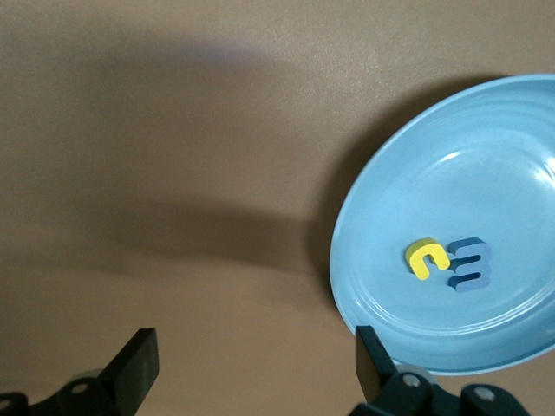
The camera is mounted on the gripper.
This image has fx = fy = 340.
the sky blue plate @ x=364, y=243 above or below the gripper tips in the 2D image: Above
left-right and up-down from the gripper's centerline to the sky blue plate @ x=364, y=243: Right: 6.4 centimeters, then up: 3.4 centimeters
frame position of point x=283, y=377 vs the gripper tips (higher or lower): Lower
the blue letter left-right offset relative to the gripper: Right: 13.4 centimeters
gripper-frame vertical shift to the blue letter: Up: 1.7 centimeters
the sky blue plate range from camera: 20.8 centimeters
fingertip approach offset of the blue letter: 5.3 centimeters
